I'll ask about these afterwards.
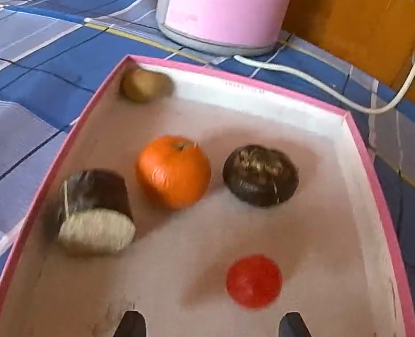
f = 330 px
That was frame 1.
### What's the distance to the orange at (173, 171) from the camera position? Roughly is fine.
16 cm

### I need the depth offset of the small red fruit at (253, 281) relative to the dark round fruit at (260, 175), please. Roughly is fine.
-5 cm

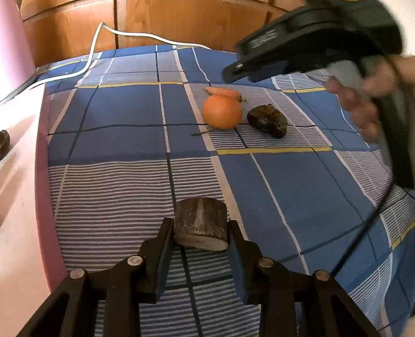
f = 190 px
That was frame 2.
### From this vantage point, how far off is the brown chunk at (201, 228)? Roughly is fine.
9 cm

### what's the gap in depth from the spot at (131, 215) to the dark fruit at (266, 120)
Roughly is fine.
8 cm

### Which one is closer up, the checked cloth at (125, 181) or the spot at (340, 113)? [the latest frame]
the checked cloth at (125, 181)

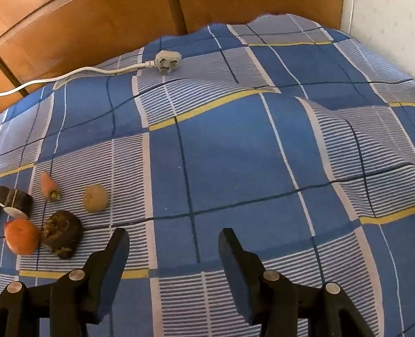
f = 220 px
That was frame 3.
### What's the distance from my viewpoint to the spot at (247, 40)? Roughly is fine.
31 cm

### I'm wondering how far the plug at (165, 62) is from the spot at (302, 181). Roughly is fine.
23 cm

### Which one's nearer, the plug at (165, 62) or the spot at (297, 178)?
the spot at (297, 178)

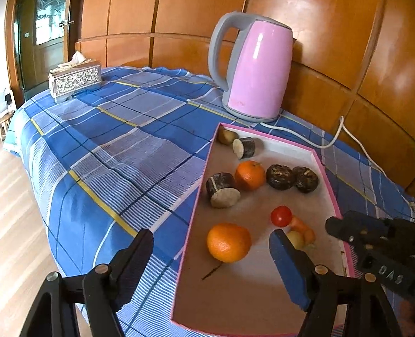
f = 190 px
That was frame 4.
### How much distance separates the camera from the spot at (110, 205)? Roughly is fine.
19 cm

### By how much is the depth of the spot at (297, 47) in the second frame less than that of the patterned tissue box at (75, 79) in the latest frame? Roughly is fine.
30 cm

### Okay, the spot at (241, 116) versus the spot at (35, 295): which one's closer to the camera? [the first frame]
the spot at (35, 295)

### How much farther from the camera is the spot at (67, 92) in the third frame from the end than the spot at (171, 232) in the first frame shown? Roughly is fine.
5 cm

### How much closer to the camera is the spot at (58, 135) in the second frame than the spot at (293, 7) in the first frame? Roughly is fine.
29 cm

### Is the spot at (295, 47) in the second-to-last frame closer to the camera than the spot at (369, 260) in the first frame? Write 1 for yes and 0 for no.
0

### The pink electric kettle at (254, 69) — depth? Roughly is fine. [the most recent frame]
33 cm

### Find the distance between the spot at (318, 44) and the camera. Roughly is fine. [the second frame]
9 cm

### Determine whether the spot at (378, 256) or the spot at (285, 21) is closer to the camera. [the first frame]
the spot at (378, 256)

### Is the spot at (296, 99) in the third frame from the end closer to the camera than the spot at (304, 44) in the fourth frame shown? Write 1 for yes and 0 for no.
1

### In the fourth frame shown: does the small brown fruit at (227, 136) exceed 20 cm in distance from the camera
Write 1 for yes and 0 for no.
1

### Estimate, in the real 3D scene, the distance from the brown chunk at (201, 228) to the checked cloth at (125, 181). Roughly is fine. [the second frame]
8 cm

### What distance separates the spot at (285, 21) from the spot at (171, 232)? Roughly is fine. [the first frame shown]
42 cm

